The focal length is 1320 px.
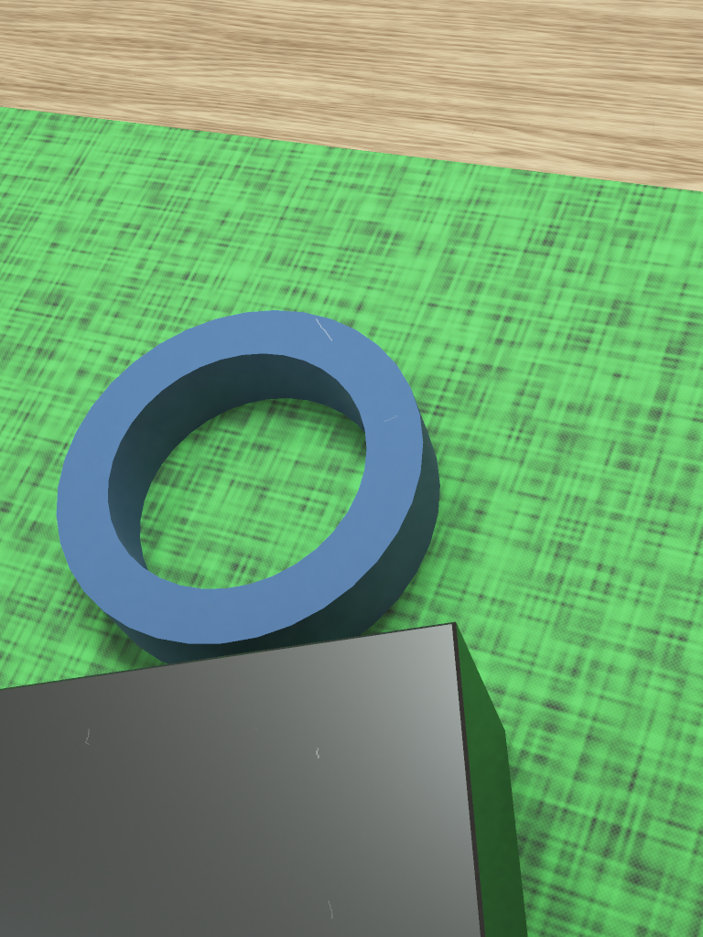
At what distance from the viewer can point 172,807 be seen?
27.1cm

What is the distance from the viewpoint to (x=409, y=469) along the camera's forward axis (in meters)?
0.352

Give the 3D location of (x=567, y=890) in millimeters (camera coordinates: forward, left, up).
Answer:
(311, -51, -100)

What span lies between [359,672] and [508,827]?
0.062m

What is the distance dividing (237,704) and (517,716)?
3.48 inches

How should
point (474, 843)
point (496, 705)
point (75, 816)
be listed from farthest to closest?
point (496, 705) > point (75, 816) > point (474, 843)

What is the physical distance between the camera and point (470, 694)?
0.281 m

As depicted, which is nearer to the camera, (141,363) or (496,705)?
(496,705)

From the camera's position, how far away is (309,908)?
253 millimetres

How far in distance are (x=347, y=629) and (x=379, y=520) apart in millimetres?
31

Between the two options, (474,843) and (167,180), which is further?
(167,180)

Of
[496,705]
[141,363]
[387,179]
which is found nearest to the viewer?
[496,705]

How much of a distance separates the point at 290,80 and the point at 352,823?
49.11 inches

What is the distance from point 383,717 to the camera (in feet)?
0.883

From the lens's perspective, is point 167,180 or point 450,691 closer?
point 450,691

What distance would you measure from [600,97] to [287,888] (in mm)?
1146

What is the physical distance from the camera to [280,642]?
0.344 m

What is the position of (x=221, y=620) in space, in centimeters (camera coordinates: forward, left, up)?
(34.3, 3.4, -4.0)

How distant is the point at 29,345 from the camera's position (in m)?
0.444

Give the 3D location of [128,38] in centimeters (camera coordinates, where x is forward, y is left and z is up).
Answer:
(151.1, 25.6, 49.4)

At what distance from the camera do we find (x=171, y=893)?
261 mm

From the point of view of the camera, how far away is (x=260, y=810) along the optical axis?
0.266 meters

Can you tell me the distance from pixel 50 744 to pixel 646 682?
5.79 inches
